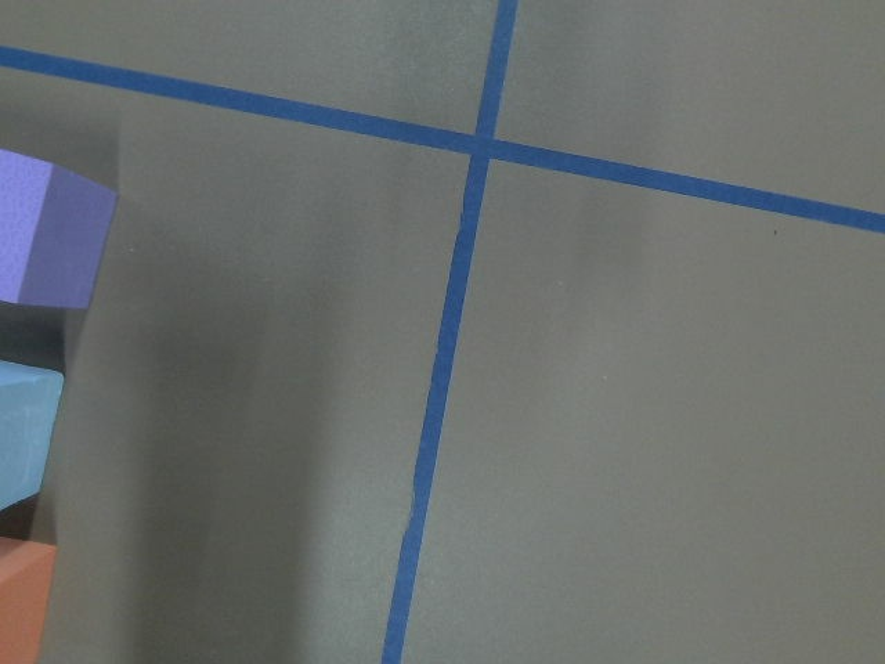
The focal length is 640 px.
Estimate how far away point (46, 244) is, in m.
0.275
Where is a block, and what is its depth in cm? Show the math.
Pixel: (57, 215)
Edges: (47, 305), (58, 167)
Size in the image = √((58 - 47)² + (305 - 167)²) = 138 px
True size ≈ 6.2 cm
Depth = focal length · true size / size in the image = 640 · 6.2 / 138 = 28.8 cm
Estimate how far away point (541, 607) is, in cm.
34.3
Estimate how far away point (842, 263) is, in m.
0.351
